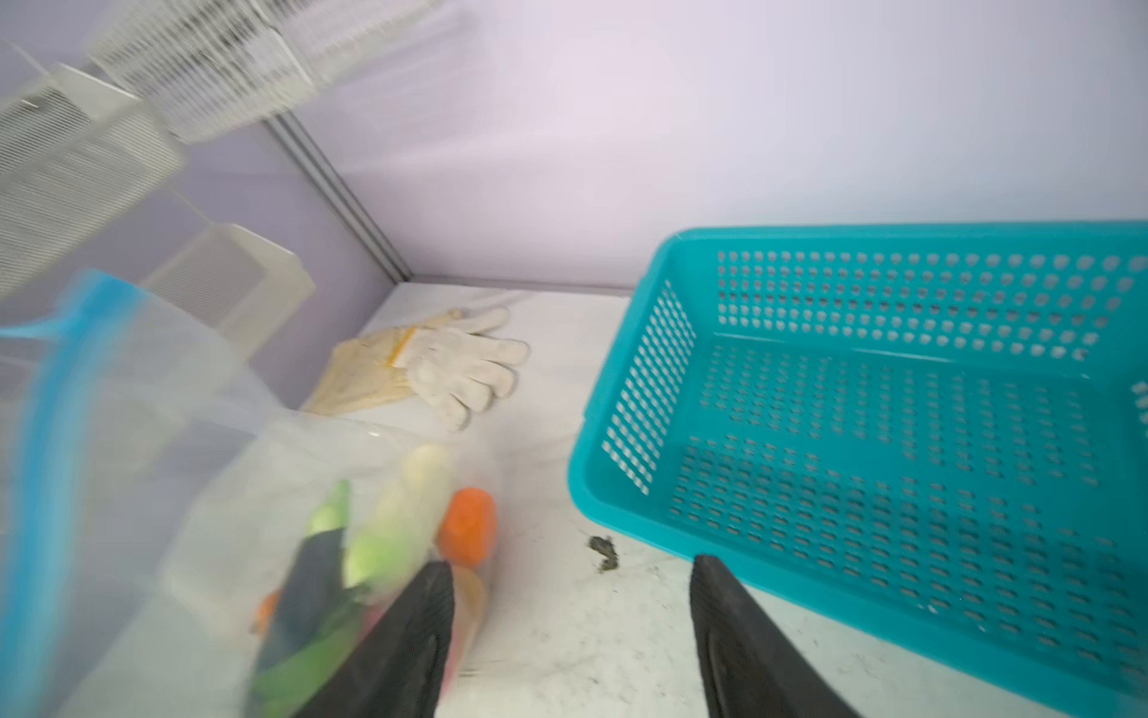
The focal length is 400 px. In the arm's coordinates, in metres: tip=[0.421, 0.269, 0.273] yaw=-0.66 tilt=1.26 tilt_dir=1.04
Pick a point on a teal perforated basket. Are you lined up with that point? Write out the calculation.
Teal perforated basket: pixel (870, 404)
Going straight down, the gripper lands at: (703, 694)
Gap right in the image ~ 0.174 m
Gap up in the image ~ 0.167 m
Image right, in the arm's axes = (cos(yaw), sin(yaw)) = (cos(-0.66), sin(-0.66)) = (0.790, -0.613)
Image up, in the arm's axes = (-sin(yaw), cos(yaw)) = (0.613, 0.790)
Move = gap right * image right + gap up * image up = 0.174 * (0.790, -0.613) + 0.167 * (0.613, 0.790) = (0.240, 0.025) m
Goal = tip + move = (0.421, 0.269) + (0.240, 0.025) = (0.661, 0.294) m
Length of the move = sqrt(0.240**2 + 0.025**2) = 0.241 m
Lined up (within 0.02 m)? 0.241 >= 0.02, so no
